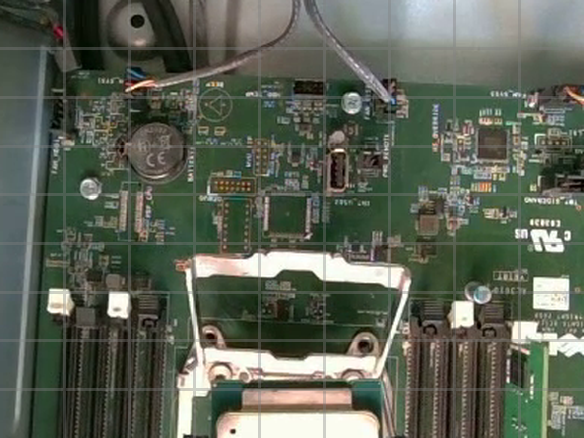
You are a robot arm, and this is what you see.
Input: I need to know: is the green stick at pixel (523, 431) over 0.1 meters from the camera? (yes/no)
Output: Yes.
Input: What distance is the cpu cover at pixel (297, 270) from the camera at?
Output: 0.213 meters.
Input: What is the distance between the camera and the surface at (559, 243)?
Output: 0.217 meters.
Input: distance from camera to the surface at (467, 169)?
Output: 0.218 meters.
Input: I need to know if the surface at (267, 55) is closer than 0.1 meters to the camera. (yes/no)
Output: No.
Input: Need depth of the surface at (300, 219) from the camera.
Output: 0.215 meters.
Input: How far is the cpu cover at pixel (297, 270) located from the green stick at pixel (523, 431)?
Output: 0.090 meters.
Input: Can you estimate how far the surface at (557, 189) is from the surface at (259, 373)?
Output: 0.124 meters.
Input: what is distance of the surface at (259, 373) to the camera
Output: 0.202 meters.
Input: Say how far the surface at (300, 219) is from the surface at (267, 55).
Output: 0.068 meters.
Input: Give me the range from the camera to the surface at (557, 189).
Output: 0.214 meters.
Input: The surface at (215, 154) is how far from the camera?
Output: 0.216 meters.
